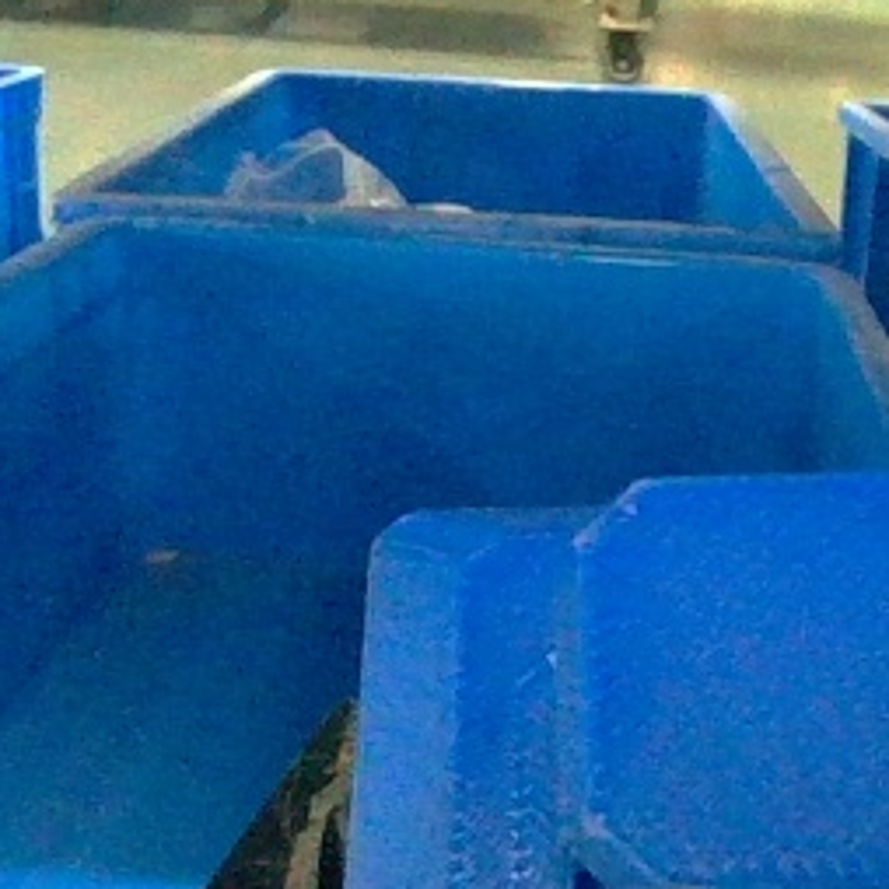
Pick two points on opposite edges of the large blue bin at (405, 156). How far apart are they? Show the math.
True size ≈ 34.1 cm
Edges: (155, 143), (791, 177)
Apparent size = √((791 − 155)² + (177 − 143)²) = 637 px
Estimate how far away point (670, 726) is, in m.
0.066
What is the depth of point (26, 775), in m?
0.491
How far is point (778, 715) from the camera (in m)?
0.067
